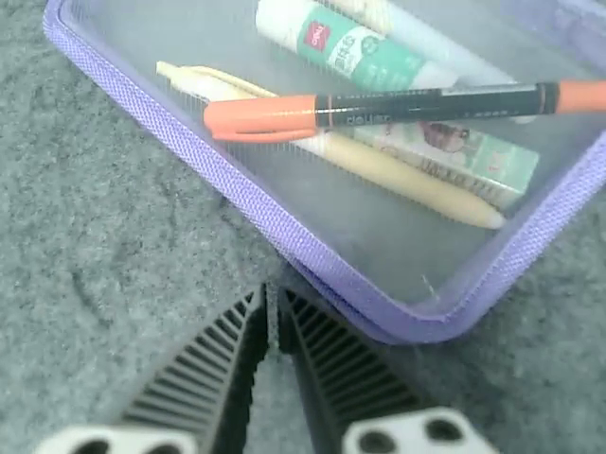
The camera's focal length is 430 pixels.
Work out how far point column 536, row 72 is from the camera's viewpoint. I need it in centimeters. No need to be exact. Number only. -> 17
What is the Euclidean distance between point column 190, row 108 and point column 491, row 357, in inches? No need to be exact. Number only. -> 6
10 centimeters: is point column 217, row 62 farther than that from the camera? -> yes
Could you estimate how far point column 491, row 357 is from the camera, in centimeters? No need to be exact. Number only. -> 14
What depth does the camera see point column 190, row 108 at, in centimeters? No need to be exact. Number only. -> 18
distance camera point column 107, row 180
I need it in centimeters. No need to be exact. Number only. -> 17
